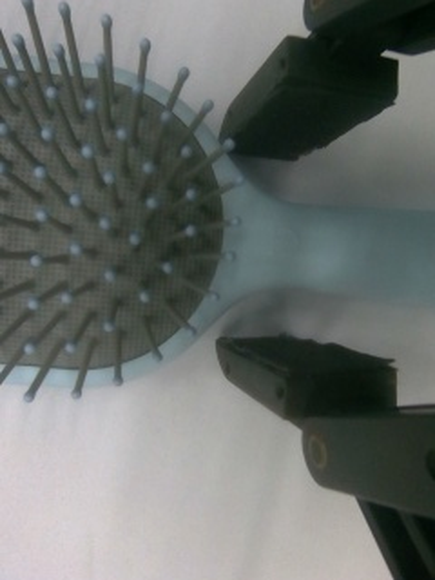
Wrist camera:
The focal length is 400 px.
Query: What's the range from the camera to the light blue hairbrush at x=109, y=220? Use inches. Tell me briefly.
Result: Close to 2.9 in.
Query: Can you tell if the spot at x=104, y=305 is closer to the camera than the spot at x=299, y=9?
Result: yep
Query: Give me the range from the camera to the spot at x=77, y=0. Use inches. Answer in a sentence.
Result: The camera is 4.1 in from the spot at x=77, y=0.
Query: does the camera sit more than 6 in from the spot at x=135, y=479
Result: nope
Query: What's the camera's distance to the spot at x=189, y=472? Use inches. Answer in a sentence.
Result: The depth is 4.4 in.
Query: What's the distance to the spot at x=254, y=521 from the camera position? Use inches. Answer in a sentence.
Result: It's roughly 4.5 in from the lens.
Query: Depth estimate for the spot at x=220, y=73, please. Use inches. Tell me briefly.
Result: 4.3 in or so.
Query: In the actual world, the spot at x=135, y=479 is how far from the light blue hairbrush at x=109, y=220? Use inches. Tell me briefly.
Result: About 2.9 in, straight-line.
